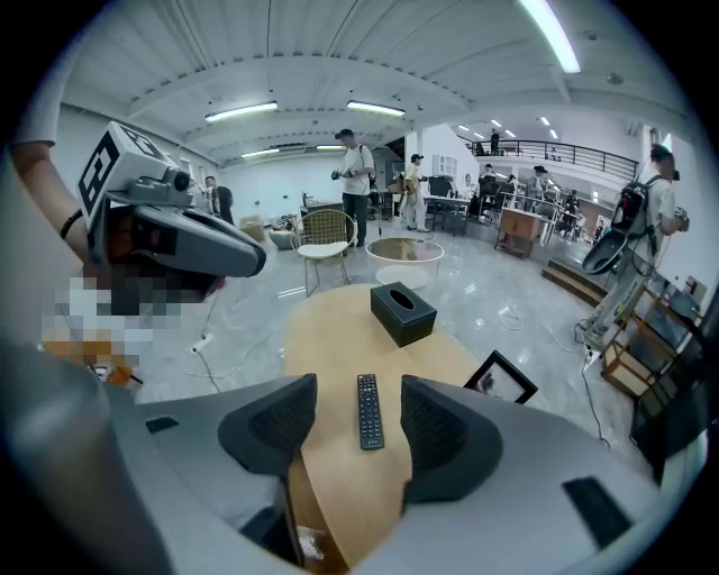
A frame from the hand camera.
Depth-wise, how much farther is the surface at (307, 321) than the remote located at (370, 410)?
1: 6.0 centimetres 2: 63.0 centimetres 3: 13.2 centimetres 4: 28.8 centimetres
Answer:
4: 28.8 centimetres
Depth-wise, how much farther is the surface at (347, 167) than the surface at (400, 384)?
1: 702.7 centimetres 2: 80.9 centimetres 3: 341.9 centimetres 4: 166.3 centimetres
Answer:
4: 166.3 centimetres
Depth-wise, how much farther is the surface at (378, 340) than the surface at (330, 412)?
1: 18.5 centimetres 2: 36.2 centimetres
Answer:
1: 18.5 centimetres
